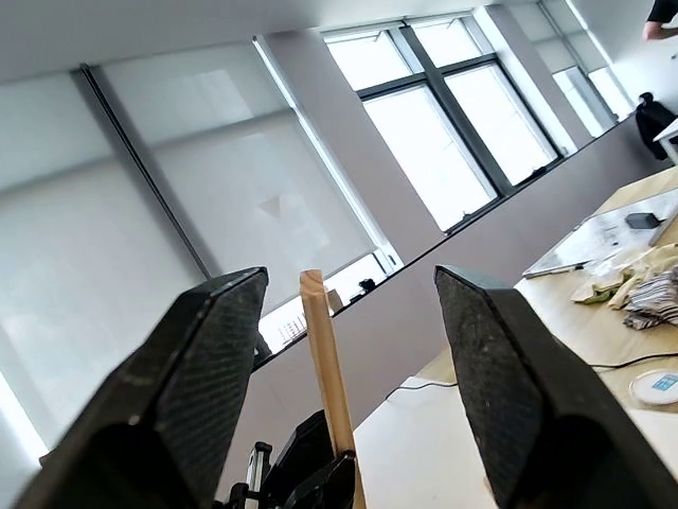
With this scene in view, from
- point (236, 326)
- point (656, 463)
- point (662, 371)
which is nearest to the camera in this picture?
point (656, 463)

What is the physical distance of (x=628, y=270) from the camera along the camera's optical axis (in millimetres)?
825

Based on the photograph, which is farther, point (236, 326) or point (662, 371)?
point (662, 371)

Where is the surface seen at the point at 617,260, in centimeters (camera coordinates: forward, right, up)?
(92.9, 78.4, 1.1)

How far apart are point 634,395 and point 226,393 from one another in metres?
0.663

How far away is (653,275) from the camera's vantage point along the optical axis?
0.732 m

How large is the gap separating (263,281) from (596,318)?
0.888m

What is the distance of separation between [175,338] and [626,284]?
3.220ft

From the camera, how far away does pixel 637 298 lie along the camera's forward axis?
0.673 meters

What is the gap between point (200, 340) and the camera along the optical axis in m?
0.064

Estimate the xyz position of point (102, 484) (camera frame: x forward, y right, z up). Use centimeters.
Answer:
(5.0, -3.8, -3.4)

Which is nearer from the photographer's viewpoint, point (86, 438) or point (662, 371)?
point (86, 438)

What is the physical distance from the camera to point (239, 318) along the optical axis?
8.2 centimetres

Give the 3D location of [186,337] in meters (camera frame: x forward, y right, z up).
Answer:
(0.061, -0.030, -0.014)

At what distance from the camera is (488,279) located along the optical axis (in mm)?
79

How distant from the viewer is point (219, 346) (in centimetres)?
7.1

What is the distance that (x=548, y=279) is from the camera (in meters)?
1.118

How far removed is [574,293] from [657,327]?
306mm

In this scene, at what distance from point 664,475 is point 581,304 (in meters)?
0.984

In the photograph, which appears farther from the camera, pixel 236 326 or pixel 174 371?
pixel 236 326

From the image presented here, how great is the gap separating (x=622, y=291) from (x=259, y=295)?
93.6 centimetres

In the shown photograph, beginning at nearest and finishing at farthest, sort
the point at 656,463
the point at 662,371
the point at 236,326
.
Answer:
the point at 656,463
the point at 236,326
the point at 662,371

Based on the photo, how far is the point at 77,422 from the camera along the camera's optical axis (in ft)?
0.166
